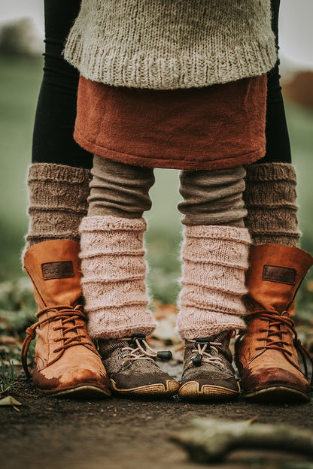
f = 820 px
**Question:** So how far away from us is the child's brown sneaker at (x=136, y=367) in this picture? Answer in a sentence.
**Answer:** The camera sees the child's brown sneaker at (x=136, y=367) at a depth of 1114 mm.

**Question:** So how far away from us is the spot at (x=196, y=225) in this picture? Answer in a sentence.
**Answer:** The camera sees the spot at (x=196, y=225) at a depth of 1157 mm.

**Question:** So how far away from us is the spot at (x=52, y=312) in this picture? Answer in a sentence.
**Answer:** The camera sees the spot at (x=52, y=312) at a depth of 1174 mm.

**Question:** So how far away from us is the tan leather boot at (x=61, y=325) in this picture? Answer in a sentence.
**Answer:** The camera sees the tan leather boot at (x=61, y=325) at a depth of 1152 mm.

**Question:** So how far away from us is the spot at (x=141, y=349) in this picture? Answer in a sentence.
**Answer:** The camera sees the spot at (x=141, y=349) at a depth of 1138 mm.

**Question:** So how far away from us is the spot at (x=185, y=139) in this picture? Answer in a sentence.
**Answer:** The camera sees the spot at (x=185, y=139) at a depth of 1097 mm.

